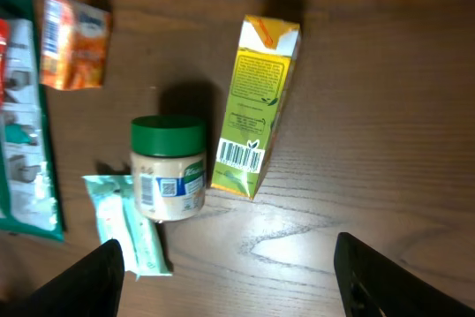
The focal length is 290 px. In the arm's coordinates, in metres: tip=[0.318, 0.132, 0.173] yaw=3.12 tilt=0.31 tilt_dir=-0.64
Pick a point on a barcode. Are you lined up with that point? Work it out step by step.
Barcode: at (242, 157)
Going straight down, the gripper lands at: (270, 157)
Error right in the picture: about -0.019 m
Error up in the picture: about 0.004 m
Picture right, in the arm's axes = (cos(yaw), sin(yaw)) = (cos(3.12), sin(3.12)) = (-1.000, 0.022)
Picture up, in the arm's axes = (-sin(yaw), cos(yaw)) = (-0.022, -1.000)
Move = error right * picture right + error up * picture up = -0.019 * (-1.000, 0.022) + 0.004 * (-0.022, -1.000) = (0.019, -0.004) m
New position = tip + move = (0.318, 0.132) + (0.019, -0.004) = (0.337, 0.128) m
Length of the move = sqrt(0.019^2 + (-0.004)^2) = 0.019 m
Lined up (within 0.02 m)? 0.019 < 0.02, so yes
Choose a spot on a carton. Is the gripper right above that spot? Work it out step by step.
Carton: at (270, 37)
Going straight down, the gripper lands at: (270, 157)
Error right in the picture: about -0.002 m
Error up in the picture: about 0.088 m
Picture right, in the arm's axes = (cos(yaw), sin(yaw)) = (cos(3.12), sin(3.12)) = (-1.000, 0.022)
Picture up, in the arm's axes = (-sin(yaw), cos(yaw)) = (-0.022, -1.000)
Move = error right * picture right + error up * picture up = -0.002 * (-1.000, 0.022) + 0.088 * (-0.022, -1.000) = (0.000, -0.088) m
New position = tip + move = (0.318, 0.132) + (0.000, -0.088) = (0.318, 0.044) m
Length of the move = sqrt(0.000^2 + (-0.088)^2) = 0.088 m
Lined up (within 0.02 m)? 0.088 >= 0.02, so no
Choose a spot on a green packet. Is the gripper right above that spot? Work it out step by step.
Green packet: at (123, 224)
Going straight down, the gripper lands at: (270, 157)
Error right in the picture: about -0.155 m
Error up in the picture: about -0.090 m
Picture right, in the arm's axes = (cos(yaw), sin(yaw)) = (cos(3.12), sin(3.12)) = (-1.000, 0.022)
Picture up, in the arm's axes = (-sin(yaw), cos(yaw)) = (-0.022, -1.000)
Move = error right * picture right + error up * picture up = -0.155 * (-1.000, 0.022) + (-0.090) * (-0.022, -1.000) = (0.157, 0.087) m
New position = tip + move = (0.318, 0.132) + (0.157, 0.087) = (0.475, 0.219) m
Length of the move = sqrt(0.157^2 + 0.087^2) = 0.179 m
Lined up (within 0.02 m)? 0.179 >= 0.02, so no
